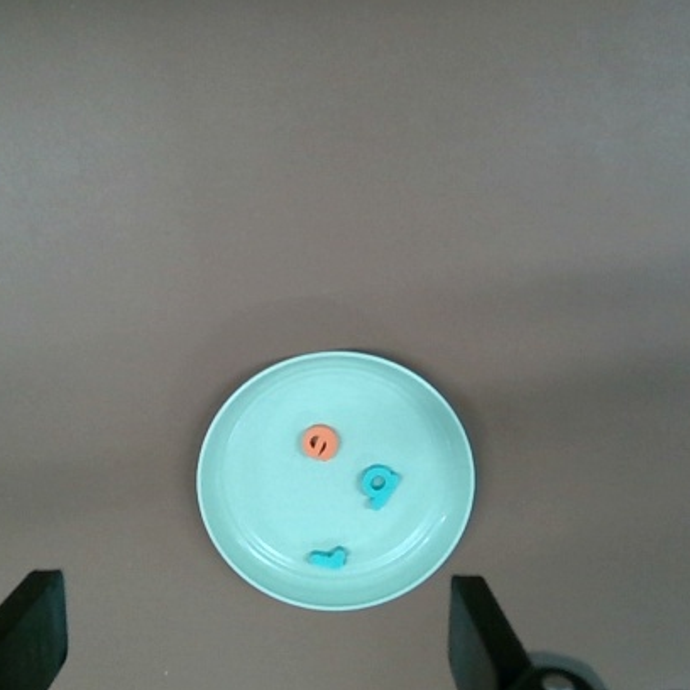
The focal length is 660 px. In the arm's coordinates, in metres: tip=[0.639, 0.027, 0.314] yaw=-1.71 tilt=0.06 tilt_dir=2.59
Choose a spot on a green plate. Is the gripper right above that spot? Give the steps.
Green plate: at (261, 525)
Going straight down, the gripper lands at: (297, 363)
Offset right in the picture ≈ -0.031 m
Offset up in the picture ≈ -0.127 m
Picture right, in the arm's axes = (cos(yaw), sin(yaw)) = (cos(-1.71), sin(-1.71)) = (-0.139, -0.990)
Picture up, in the arm's axes = (-sin(yaw), cos(yaw)) = (0.990, -0.139)
Move = offset right × picture right + offset up × picture up = -0.031 × (-0.139, -0.990) + (-0.127) × (0.990, -0.139) = (-0.121, 0.048) m
New position = tip + move = (0.639, 0.027) + (-0.121, 0.048) = (0.518, 0.075) m
Distance to move = √((-0.121)² + 0.048²) = 0.130 m
Lined up (within 0.02 m)? 0.130 ≥ 0.02, so no
